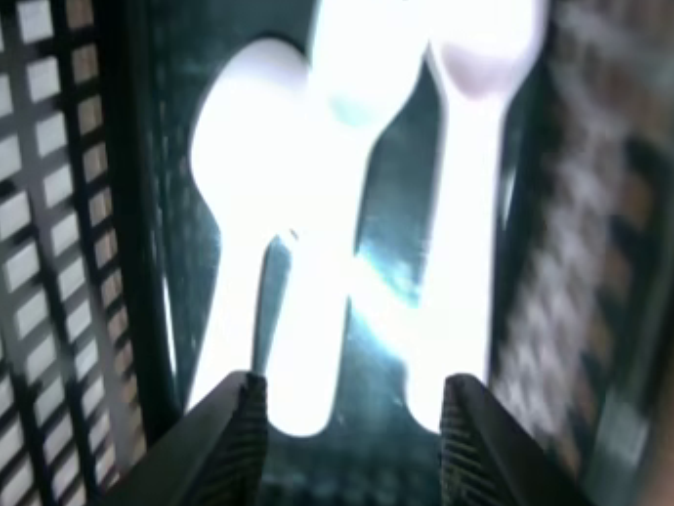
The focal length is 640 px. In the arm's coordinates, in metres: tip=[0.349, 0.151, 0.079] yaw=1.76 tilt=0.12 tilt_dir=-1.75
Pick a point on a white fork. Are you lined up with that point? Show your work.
White fork: pixel (366, 47)
Where the gripper would land: (386, 203)
Offset right in the image ≈ -0.006 m
Offset up in the image ≈ 0.043 m
Image right, in the arm's axes = (cos(yaw), sin(yaw)) = (cos(1.76), sin(1.76)) = (-0.188, 0.982)
Image up, in the arm's axes = (-sin(yaw), cos(yaw)) = (-0.982, -0.188)
Move = offset right * image right + offset up * image up = -0.006 * (-0.188, 0.982) + 0.043 * (-0.982, -0.188) = (-0.041, -0.014) m
Target = tip + move = (0.349, 0.151) + (-0.041, -0.014) = (0.308, 0.137) m
Length of the move = sqrt((-0.041)^2 + (-0.014)^2) = 0.043 m
Lined up (within 0.02 m)? 0.043 >= 0.02, so no
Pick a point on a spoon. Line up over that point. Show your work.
Spoon: pixel (245, 163)
Where the gripper would land: (386, 203)
Offset right in the image ≈ -0.038 m
Offset up in the image ≈ 0.011 m
Image right, in the arm's axes = (cos(yaw), sin(yaw)) = (cos(1.76), sin(1.76)) = (-0.188, 0.982)
Image up, in the arm's axes = (-sin(yaw), cos(yaw)) = (-0.982, -0.188)
Move = offset right * image right + offset up * image up = -0.038 * (-0.188, 0.982) + 0.011 * (-0.982, -0.188) = (-0.004, -0.039) m
Target = tip + move = (0.349, 0.151) + (-0.004, -0.039) = (0.345, 0.112) m
Length of the move = sqrt((-0.004)^2 + (-0.039)^2) = 0.039 m
Lined up before the move (within 0.02 m)? 0.039 >= 0.02, so no
